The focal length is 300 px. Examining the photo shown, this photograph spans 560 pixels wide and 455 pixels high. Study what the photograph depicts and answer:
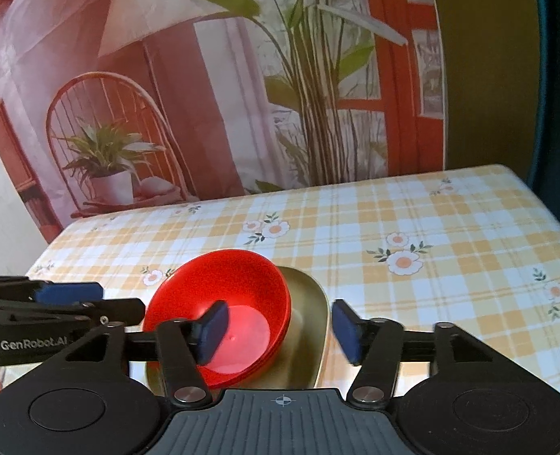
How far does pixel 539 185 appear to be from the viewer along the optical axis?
452mm

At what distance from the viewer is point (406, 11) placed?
1.108 feet

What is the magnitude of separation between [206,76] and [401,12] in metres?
0.338

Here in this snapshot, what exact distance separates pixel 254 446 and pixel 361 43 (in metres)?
0.486

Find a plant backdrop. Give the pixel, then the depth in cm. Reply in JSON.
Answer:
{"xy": [314, 73], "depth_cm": 43.2}

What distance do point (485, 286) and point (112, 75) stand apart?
0.684m

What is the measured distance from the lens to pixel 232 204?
1.614ft

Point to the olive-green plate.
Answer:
(308, 316)

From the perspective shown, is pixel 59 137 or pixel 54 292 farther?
pixel 59 137

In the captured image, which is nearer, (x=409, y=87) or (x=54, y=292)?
(x=54, y=292)

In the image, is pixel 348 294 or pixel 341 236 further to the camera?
pixel 341 236

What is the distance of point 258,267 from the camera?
0.231 meters

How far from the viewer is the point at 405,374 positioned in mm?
203

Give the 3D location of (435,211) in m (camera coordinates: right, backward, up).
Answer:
(0.204, -0.359, 0.022)

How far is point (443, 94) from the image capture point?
15.91 inches

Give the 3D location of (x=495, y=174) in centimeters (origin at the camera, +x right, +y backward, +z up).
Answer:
(35.1, -39.7, 8.9)

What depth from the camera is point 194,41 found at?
1.401 feet

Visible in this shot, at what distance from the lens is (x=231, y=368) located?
0.705ft

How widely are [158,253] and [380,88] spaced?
42.6cm
